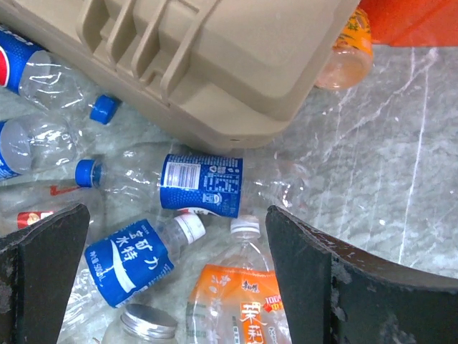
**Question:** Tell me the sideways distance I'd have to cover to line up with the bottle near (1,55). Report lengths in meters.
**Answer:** left 0.184 meters

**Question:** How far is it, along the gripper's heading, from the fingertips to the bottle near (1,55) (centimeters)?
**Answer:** 20.3 centimeters

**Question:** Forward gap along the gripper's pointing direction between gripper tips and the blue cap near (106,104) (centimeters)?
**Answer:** 19.1 centimeters

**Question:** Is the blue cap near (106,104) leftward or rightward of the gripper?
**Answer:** left

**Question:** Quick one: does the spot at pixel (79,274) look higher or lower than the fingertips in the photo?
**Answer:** lower

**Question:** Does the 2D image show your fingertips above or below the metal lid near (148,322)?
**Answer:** above

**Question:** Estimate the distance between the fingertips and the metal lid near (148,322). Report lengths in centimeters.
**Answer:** 17.0 centimeters

